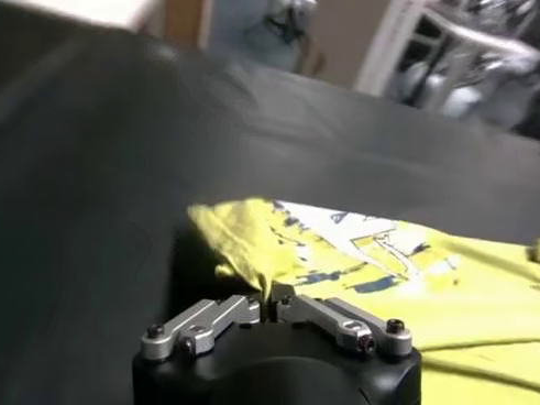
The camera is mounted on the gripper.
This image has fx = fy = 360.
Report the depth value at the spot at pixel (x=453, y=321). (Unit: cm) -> ~27.6 centimeters.
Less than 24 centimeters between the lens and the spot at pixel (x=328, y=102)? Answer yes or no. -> No.
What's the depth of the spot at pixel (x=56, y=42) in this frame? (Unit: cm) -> ~45.0 centimeters.
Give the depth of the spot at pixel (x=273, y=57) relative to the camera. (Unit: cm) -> ~292.9 centimeters.
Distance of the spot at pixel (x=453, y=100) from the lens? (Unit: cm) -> ~275.4 centimeters.
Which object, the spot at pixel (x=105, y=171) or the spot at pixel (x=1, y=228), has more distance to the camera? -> The spot at pixel (x=105, y=171).
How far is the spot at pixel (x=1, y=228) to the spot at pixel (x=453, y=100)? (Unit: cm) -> ~305.4 centimeters.
